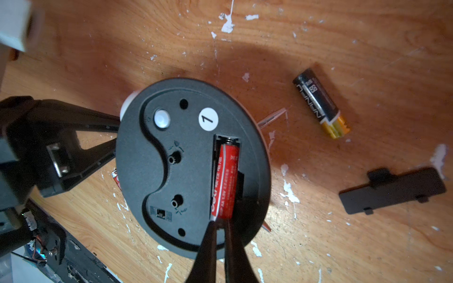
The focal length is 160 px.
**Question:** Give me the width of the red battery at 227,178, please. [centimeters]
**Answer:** 1.3cm

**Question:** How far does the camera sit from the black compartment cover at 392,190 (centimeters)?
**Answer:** 10.9cm

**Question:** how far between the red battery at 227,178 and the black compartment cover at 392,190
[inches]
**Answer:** 4.6in

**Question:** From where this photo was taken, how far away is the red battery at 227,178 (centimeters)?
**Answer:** 9.2cm

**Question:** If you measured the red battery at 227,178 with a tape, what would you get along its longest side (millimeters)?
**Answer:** 41mm

